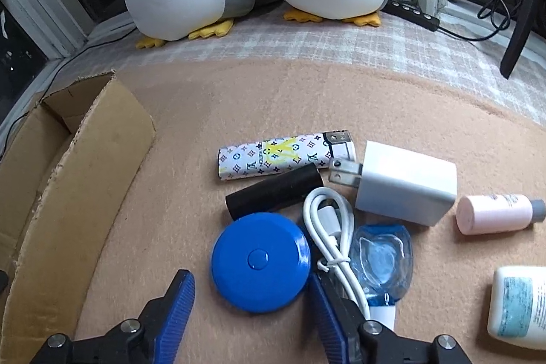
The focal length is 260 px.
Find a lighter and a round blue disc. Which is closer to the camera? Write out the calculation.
Lighter: pixel (269, 157), depth: about 15.0 cm
Round blue disc: pixel (262, 255), depth: about 12.2 cm
Depths: 12.2 < 15.0
Closer to the camera: round blue disc
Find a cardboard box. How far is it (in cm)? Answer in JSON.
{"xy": [73, 159], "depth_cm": 12.5}
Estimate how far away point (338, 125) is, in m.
0.159
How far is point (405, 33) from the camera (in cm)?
18.9
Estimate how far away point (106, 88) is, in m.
0.136
